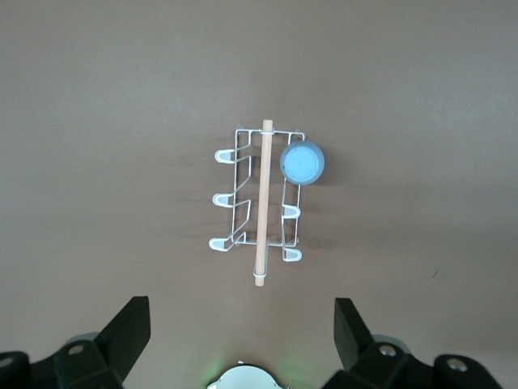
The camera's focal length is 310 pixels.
Seen from the wrist camera, the cup at <302, 161> is offset from the fingertips by 6.9 cm right.
The forward offset of the cup at <302, 161> from the gripper's fingertips along the gripper's pointing direction is 30.0 cm.
In end-effector coordinates, the vertical delta from the gripper's pointing axis to the cup at <302, 161> is 8.9 cm up.
